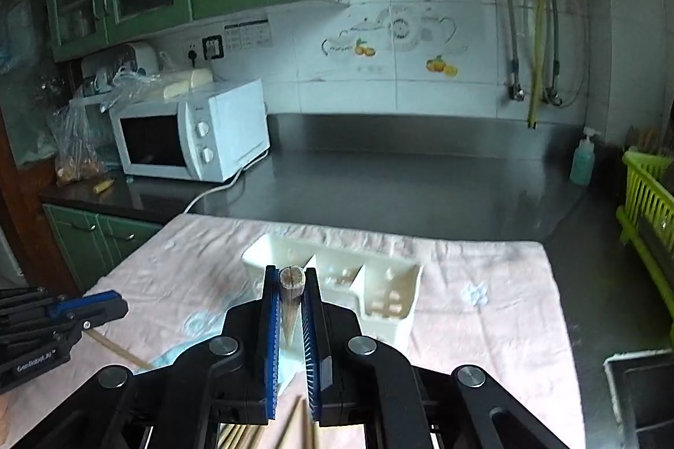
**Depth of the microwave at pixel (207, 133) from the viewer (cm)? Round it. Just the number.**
94

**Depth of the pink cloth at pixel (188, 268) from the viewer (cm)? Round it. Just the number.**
63

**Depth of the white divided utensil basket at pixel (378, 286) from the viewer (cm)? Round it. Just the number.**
38

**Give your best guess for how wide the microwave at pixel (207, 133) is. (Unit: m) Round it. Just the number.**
0.26

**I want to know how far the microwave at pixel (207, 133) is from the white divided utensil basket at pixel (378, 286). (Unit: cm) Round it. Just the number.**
69

